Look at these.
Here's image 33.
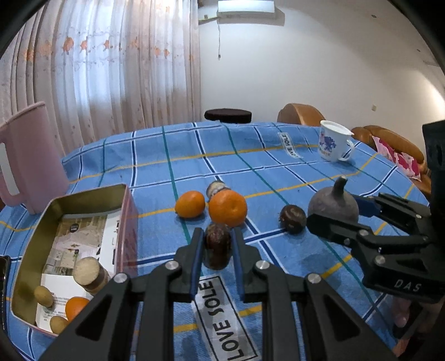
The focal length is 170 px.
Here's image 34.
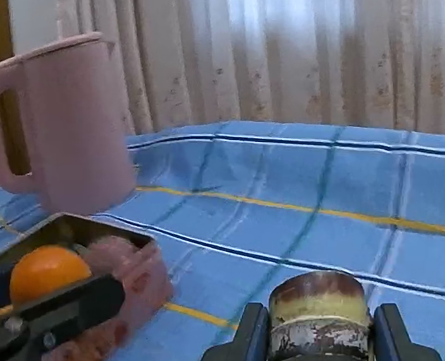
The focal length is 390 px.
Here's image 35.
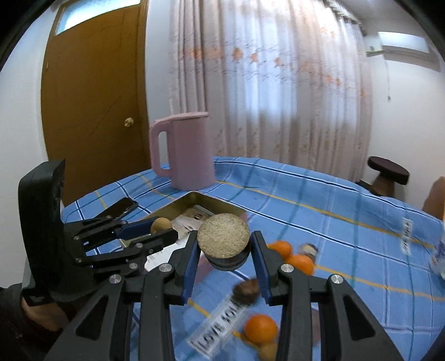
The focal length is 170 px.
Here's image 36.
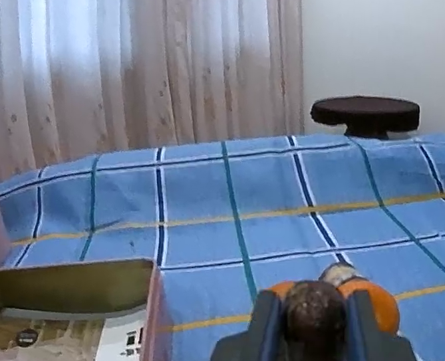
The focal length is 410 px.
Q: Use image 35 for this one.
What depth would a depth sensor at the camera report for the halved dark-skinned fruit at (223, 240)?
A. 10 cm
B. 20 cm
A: A. 10 cm
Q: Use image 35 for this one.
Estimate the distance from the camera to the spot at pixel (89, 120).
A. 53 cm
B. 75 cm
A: B. 75 cm
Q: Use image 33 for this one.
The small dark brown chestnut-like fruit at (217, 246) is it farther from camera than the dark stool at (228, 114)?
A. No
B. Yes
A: A. No
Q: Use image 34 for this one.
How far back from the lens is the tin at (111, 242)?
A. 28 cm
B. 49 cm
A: A. 28 cm
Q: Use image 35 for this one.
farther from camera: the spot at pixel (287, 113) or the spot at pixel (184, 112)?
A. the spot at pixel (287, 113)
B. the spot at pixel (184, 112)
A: A. the spot at pixel (287, 113)
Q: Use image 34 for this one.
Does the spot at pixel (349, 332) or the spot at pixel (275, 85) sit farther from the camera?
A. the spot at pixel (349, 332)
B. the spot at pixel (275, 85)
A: B. the spot at pixel (275, 85)
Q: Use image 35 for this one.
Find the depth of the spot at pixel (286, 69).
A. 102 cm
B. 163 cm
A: A. 102 cm
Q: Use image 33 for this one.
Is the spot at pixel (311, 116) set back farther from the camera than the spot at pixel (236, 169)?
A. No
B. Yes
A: B. Yes
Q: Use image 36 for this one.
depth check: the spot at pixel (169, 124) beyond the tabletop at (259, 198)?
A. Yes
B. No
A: A. Yes
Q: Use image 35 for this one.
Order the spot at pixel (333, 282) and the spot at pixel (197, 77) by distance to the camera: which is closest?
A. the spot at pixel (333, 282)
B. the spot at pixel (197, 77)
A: A. the spot at pixel (333, 282)
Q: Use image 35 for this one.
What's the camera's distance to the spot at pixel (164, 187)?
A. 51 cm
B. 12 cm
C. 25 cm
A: A. 51 cm
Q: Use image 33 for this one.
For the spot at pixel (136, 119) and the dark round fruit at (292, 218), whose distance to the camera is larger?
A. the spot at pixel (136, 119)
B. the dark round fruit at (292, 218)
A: A. the spot at pixel (136, 119)
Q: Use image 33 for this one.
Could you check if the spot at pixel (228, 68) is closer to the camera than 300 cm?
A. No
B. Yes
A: B. Yes
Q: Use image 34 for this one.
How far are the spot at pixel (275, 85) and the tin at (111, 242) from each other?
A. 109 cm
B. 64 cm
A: A. 109 cm
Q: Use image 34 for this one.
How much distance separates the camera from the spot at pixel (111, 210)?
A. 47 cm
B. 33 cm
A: A. 47 cm
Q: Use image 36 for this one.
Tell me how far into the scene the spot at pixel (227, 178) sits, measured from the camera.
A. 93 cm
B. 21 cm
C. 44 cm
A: C. 44 cm
